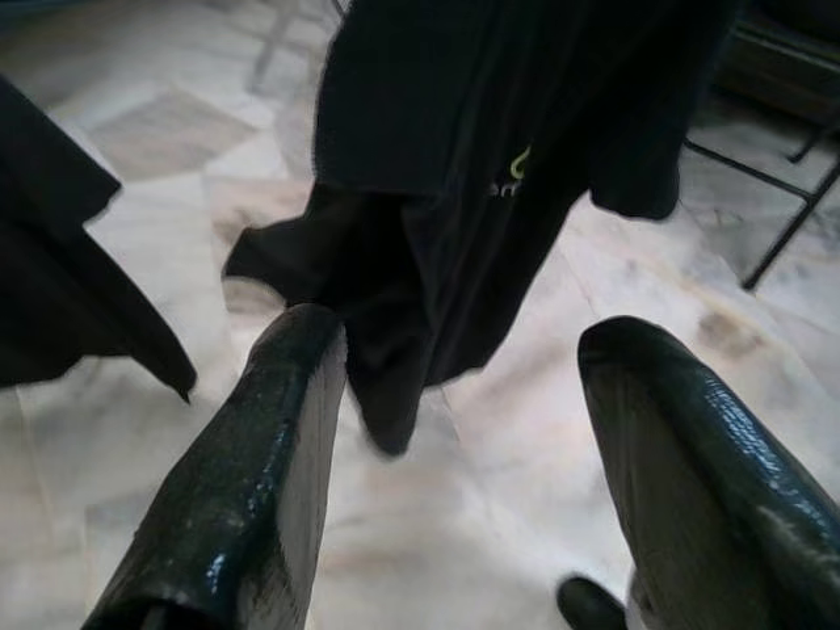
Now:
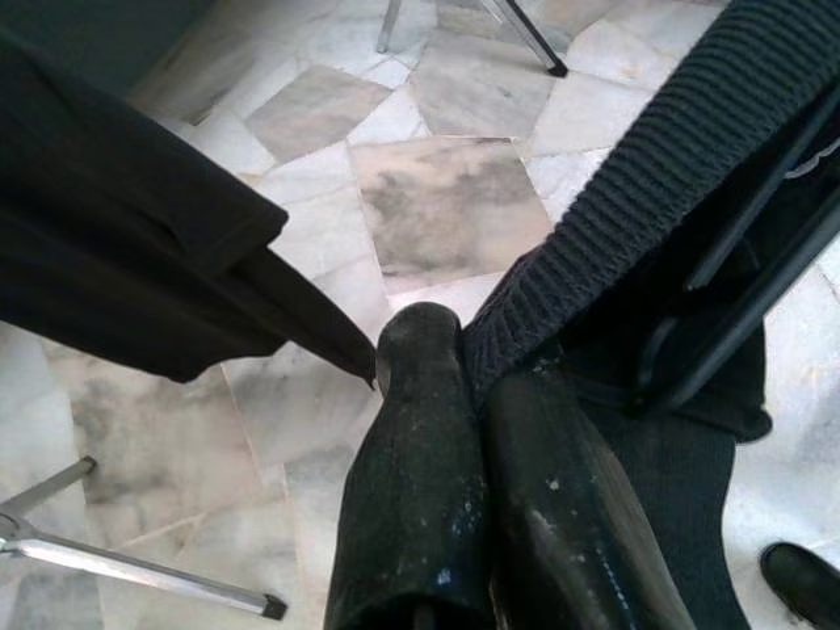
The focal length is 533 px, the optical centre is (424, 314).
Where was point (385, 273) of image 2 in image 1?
[229, 309]
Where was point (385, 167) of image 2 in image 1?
[241, 203]
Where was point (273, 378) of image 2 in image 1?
[86, 411]
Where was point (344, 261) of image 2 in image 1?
[186, 293]
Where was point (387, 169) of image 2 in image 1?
[243, 206]
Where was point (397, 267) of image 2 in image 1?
[242, 302]
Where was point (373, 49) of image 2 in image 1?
[242, 88]
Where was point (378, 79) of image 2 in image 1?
[244, 117]
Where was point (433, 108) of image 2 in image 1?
[296, 154]
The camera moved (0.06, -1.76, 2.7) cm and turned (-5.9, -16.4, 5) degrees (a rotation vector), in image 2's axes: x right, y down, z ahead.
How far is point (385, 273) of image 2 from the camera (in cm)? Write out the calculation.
Match in image 1: (229, 309)
Lens distortion: small
Without the rotation = (229, 309) rotated by (5.9, 16.4, -5) degrees = (387, 265)
Disparity in y = 265 - 273 = -8 px, too small to triangulate
Depth by eye ≈ 96.4 cm
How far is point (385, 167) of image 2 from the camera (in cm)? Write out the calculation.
Match in image 1: (241, 203)
Lens distortion: small
Without the rotation = (241, 203) rotated by (5.9, 16.4, -5) degrees = (387, 162)
Disparity in y = 162 - 167 = -5 px, too small to triangulate
Depth by eye ≈ 106.9 cm
